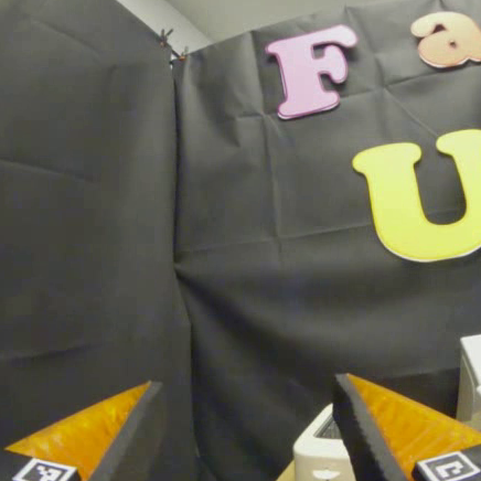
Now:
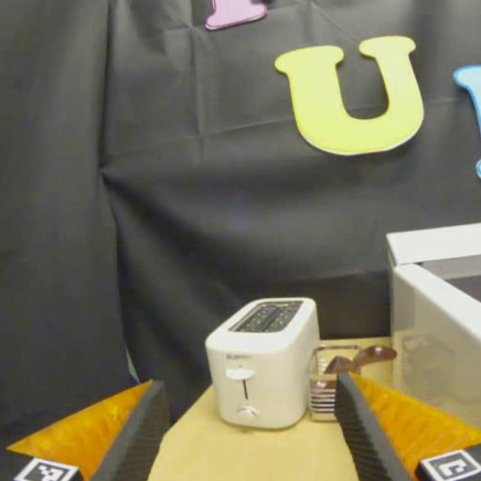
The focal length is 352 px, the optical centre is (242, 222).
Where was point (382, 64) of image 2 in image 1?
[459, 162]
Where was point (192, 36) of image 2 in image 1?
[264, 126]
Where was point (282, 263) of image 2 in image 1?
[358, 364]
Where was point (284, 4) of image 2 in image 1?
[356, 92]
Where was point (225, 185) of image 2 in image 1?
[305, 289]
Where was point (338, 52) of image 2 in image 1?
[415, 150]
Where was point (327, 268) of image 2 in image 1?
[401, 368]
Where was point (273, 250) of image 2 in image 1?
[349, 354]
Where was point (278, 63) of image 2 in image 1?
[356, 162]
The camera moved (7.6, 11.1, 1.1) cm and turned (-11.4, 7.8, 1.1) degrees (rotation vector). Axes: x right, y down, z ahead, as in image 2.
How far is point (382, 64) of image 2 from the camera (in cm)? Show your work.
Same point in image 1: (459, 162)
Lens distortion: too large to triangulate
Estimated depth ≈ 73.2 cm
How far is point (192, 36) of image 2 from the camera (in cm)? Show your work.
Same point in image 1: (264, 126)
Lens distortion: too large to triangulate
Estimated depth ≈ 89.4 cm
